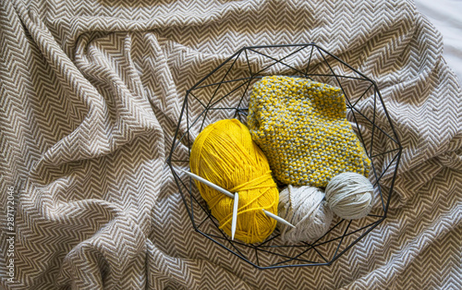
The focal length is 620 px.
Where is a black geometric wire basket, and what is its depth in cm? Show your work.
Position in the image: (234, 104)
Opposite edges: (219, 66), (363, 235)
Apparent size = √((363 − 219)² + (235 − 66)²) = 222 px
Real size ≈ 32.2 cm
Depth = focal length × real size ÷ apparent size = 620 × 32.2 ÷ 222 = 89.9 cm
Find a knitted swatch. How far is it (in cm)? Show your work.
Position in the image: (304, 130)
Opposite edges: (255, 84), (366, 175)
Apparent size = √((366 − 255)² + (175 − 84)²) = 144 px
Real size ≈ 19.4 cm
Depth = focal length × real size ÷ apparent size = 620 × 19.4 ÷ 144 = 83.5 cm
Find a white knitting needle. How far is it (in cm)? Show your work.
Position in the image: (232, 196)
Opposite edges: (182, 170), (294, 226)
Apparent size = √((294 − 182)² + (226 − 170)²) = 125 px
Real size ≈ 15.9 cm
Depth = focal length × real size ÷ apparent size = 620 × 15.9 ÷ 125 = 78.9 cm
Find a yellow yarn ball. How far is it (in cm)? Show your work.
Position in the image: (236, 175)
Opposite edges: (212, 124), (261, 241)
Apparent size = √((261 − 212)² + (241 − 124)²) = 127 px
Real size ≈ 16.4 cm
Depth = focal length × real size ÷ apparent size = 620 × 16.4 ÷ 127 = 80.1 cm
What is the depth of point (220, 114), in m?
0.90
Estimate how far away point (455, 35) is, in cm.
95.3
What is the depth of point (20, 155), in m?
0.88
